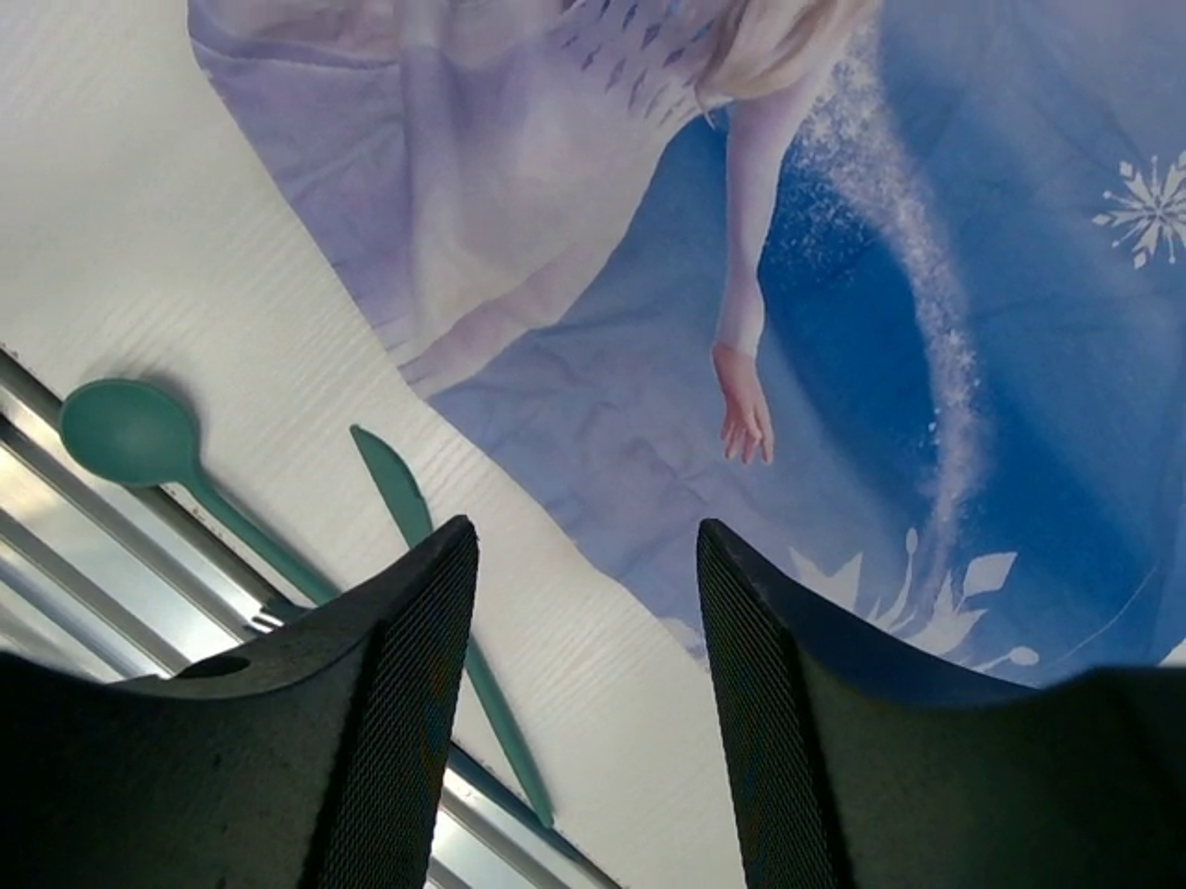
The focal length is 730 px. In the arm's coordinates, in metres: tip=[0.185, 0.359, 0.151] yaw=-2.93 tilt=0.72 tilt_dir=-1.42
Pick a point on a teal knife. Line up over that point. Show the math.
Teal knife: at (397, 486)
Where the gripper would land: (572, 437)
Offset right in the image ≈ -0.069 m
Offset up in the image ≈ -0.019 m
Image right, in the arm's axes = (cos(yaw), sin(yaw)) = (cos(-2.93), sin(-2.93)) = (-0.978, -0.210)
Image up, in the arm's axes = (-sin(yaw), cos(yaw)) = (0.210, -0.978)
Move = offset right × image right + offset up × image up = -0.069 × (-0.978, -0.210) + (-0.019) × (0.210, -0.978) = (0.063, 0.033) m
New position = tip + move = (0.185, 0.359) + (0.063, 0.033) = (0.248, 0.392) m
Length of the move = √(0.063² + 0.033²) = 0.071 m
Lined up before moving (within 0.02 m)? 0.071 ≥ 0.02, so no
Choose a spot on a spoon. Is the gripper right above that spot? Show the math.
Spoon: at (130, 434)
Where the gripper would land: (572, 437)
Offset right in the image ≈ -0.162 m
Offset up in the image ≈ 0.003 m
Image right, in the arm's axes = (cos(yaw), sin(yaw)) = (cos(-2.93), sin(-2.93)) = (-0.978, -0.210)
Image up, in the arm's axes = (-sin(yaw), cos(yaw)) = (0.210, -0.978)
Move = offset right × image right + offset up × image up = -0.162 × (-0.978, -0.210) + 0.003 × (0.210, -0.978) = (0.159, 0.031) m
New position = tip + move = (0.185, 0.359) + (0.159, 0.031) = (0.344, 0.390) m
Length of the move = √(0.159² + 0.031²) = 0.162 m
Lined up (within 0.02 m)? 0.162 ≥ 0.02, so no
